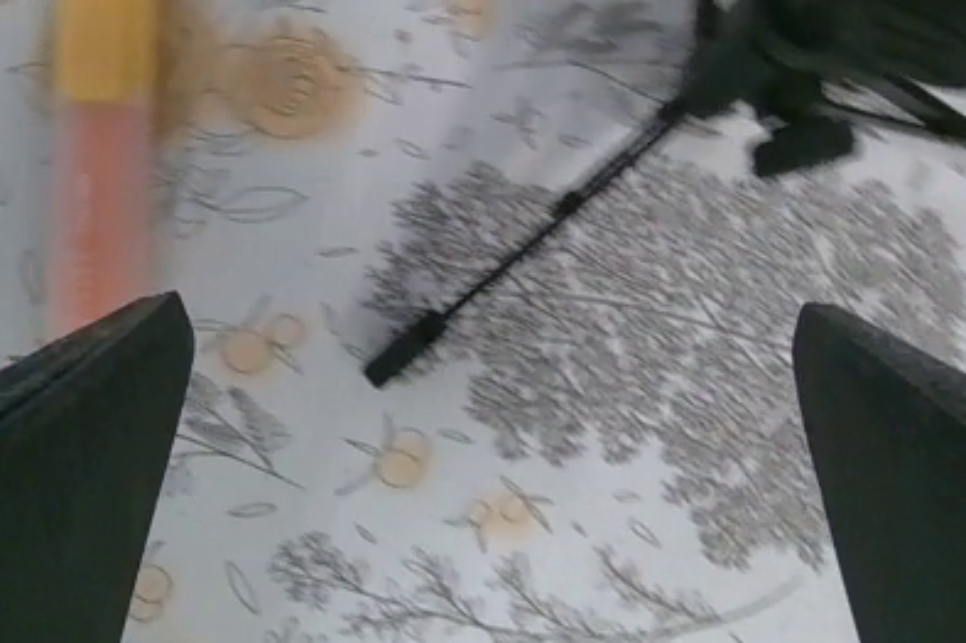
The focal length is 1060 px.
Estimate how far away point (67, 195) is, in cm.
25.5
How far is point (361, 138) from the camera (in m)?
0.267
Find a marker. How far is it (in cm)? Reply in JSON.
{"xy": [99, 146], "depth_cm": 24.9}
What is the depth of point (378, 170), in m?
0.267
